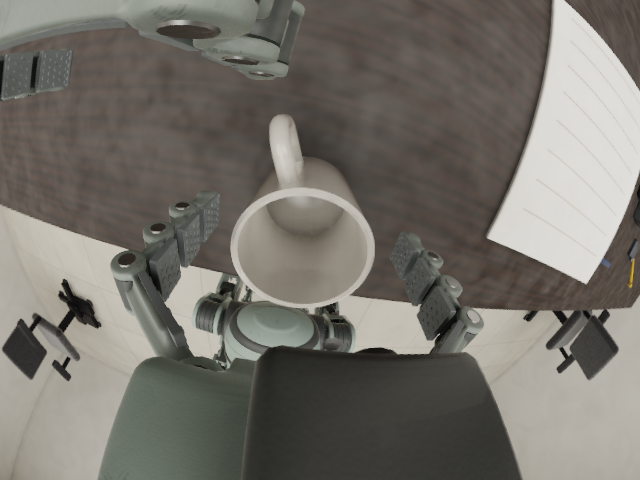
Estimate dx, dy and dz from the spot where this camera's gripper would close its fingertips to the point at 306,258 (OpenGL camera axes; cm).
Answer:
(-0.5, -2.4, -4.6)

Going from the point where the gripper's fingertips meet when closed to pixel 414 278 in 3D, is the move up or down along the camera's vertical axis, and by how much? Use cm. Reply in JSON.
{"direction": "down", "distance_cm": 3.0}

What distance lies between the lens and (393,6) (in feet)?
0.400

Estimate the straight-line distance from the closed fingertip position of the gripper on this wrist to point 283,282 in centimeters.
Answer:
4.6

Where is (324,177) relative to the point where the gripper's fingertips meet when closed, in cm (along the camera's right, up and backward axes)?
(0.9, 2.8, 1.1)

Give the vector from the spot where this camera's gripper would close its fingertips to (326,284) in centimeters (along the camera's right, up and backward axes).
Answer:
(1.0, -3.9, -1.5)

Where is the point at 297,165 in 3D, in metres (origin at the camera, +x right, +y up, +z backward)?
(-0.015, 0.051, -0.158)

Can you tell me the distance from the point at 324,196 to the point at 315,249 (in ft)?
0.311

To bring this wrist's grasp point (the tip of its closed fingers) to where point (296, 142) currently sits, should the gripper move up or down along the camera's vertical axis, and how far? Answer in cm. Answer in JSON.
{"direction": "up", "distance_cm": 6.0}

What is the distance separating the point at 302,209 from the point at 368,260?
0.094m

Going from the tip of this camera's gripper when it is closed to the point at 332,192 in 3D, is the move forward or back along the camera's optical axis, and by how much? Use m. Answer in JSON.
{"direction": "back", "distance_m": 0.032}

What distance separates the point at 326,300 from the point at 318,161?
0.333ft

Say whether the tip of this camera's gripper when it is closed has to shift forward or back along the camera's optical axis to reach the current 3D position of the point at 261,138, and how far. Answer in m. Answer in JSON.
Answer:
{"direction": "forward", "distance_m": 0.032}

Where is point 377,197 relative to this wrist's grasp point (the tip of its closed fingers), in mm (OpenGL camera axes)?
(58, 30, -63)

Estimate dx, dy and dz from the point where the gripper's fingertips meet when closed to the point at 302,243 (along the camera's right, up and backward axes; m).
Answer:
(-0.010, -0.012, -0.064)

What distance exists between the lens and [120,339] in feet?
5.526

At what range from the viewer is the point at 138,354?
5.922 ft

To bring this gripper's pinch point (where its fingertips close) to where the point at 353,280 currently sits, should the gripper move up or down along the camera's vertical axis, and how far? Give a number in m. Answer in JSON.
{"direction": "down", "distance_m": 0.034}

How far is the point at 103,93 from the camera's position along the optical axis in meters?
0.138

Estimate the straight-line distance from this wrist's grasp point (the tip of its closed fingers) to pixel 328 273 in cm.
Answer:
4.2
